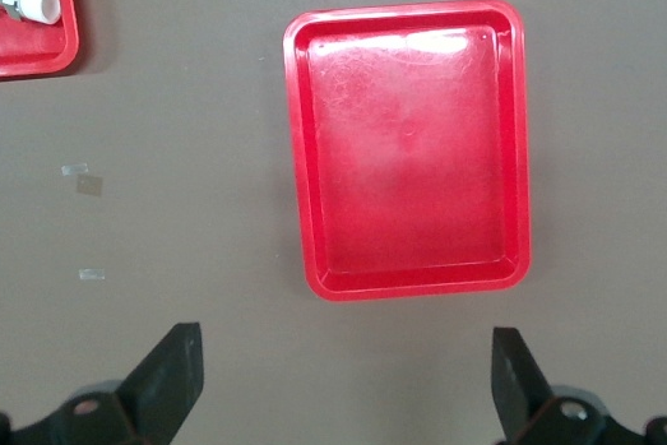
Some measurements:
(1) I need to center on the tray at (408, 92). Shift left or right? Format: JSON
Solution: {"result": "right"}
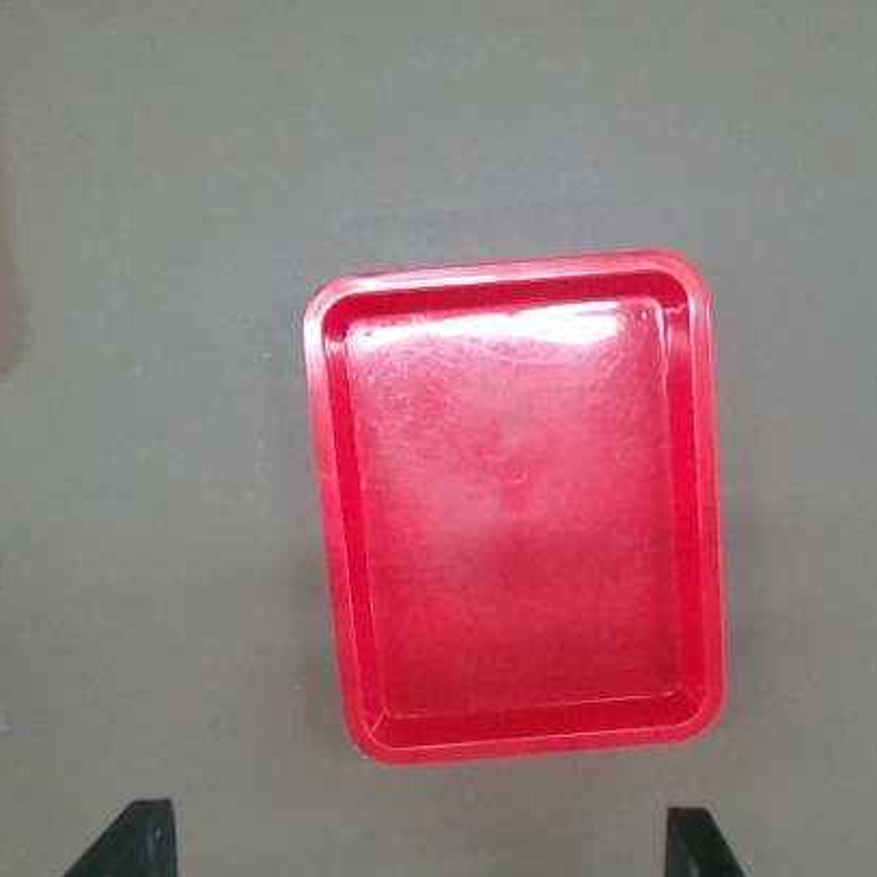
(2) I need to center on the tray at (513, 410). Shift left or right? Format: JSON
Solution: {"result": "right"}
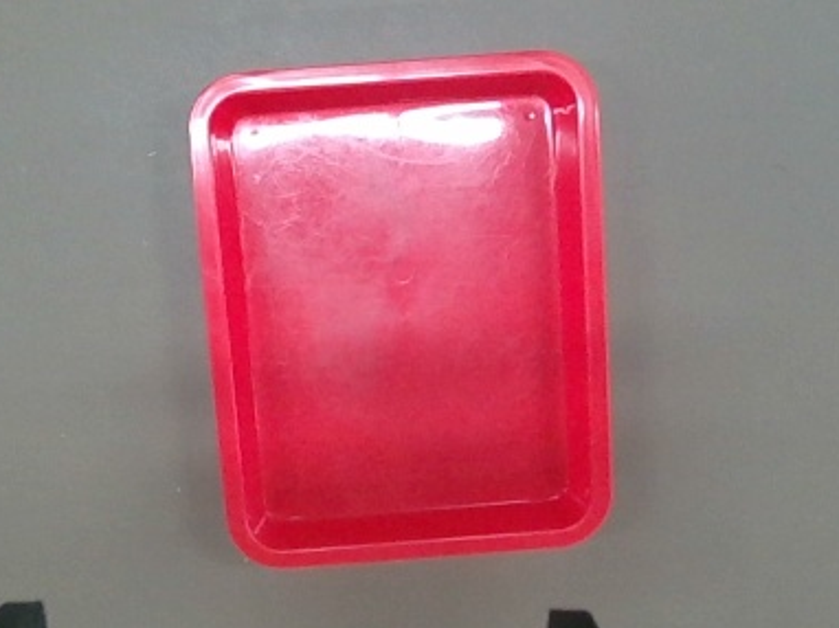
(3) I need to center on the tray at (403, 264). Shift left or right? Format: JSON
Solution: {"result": "right"}
